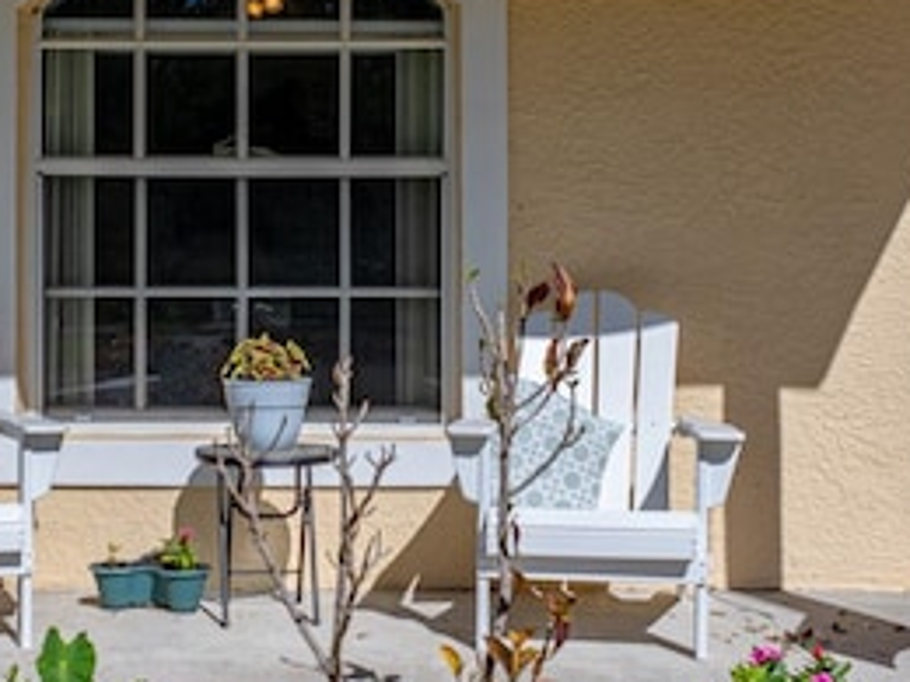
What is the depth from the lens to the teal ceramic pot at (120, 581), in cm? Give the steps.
Edges: (91, 572), (157, 572)
Actual span parallel to the image plane: about 22.3 cm
Span in the image = 157 - 91 = 66 px
Focal length: about 1440 px
Depth = focal length * actual span / span in the image = 1440 * 22.3 / 66 = 486.5 cm
